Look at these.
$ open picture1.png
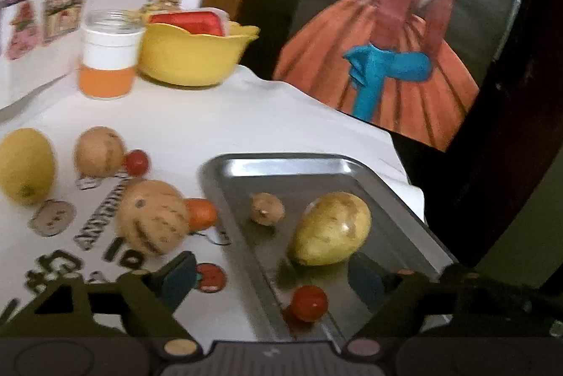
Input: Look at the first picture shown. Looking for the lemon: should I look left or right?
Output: Left.
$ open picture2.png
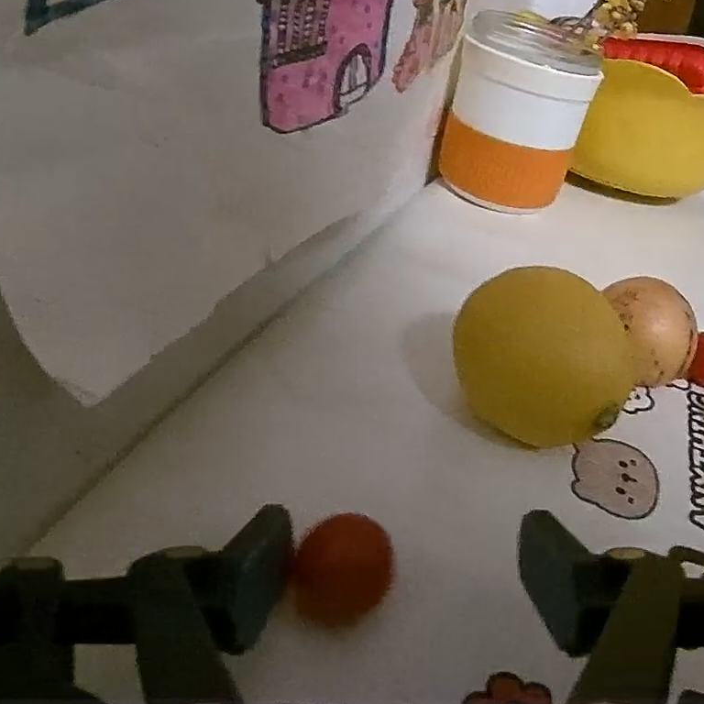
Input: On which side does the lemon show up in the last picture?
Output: Right.
